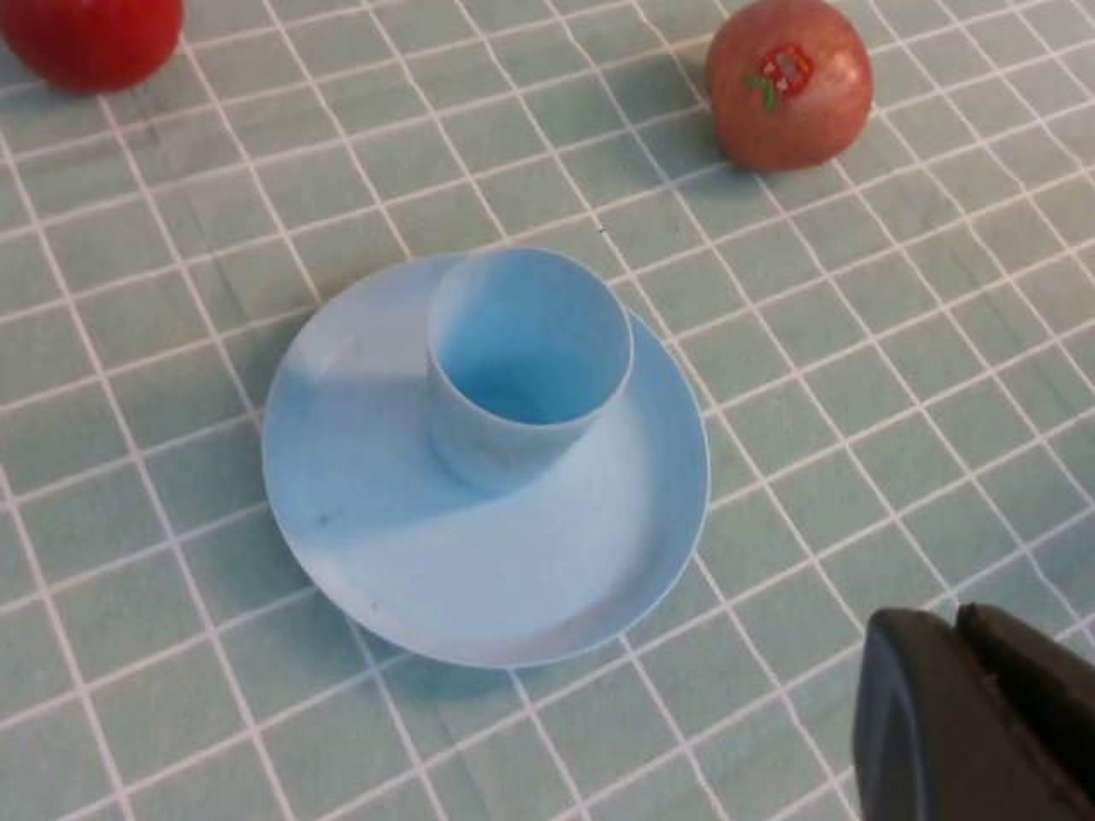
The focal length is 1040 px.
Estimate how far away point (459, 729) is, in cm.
39.1
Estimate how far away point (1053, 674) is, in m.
0.10
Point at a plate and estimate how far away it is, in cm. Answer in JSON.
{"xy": [599, 565], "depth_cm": 42.8}
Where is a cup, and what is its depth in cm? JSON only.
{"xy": [520, 360], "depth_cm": 43.3}
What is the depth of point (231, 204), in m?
0.47
